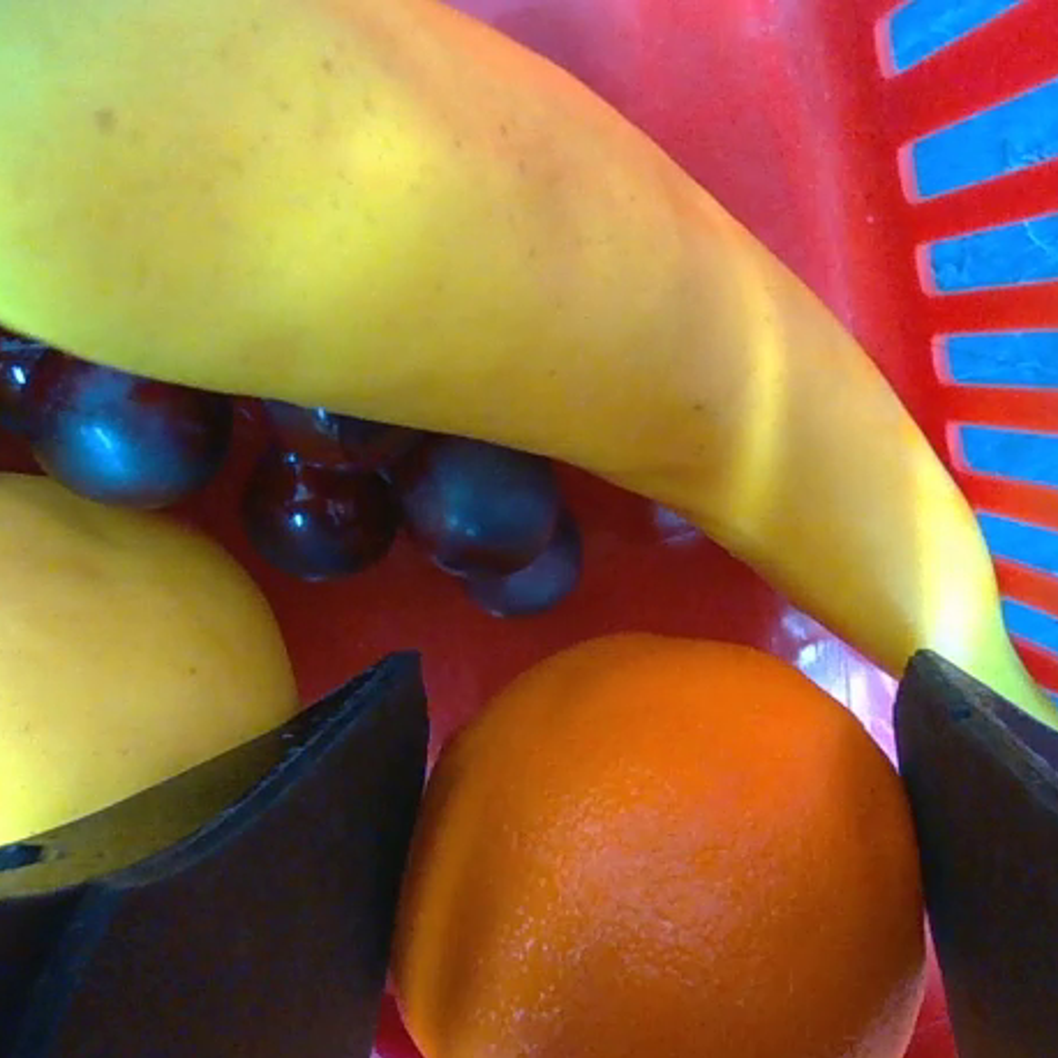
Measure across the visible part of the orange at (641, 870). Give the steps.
Physical size: about 6.2 cm
Opposite edges: (410, 870), (918, 870)
Apparent size = 918 - 410 = 508 px
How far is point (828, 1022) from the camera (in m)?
0.110
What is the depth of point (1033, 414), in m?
0.139
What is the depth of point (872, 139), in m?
0.153
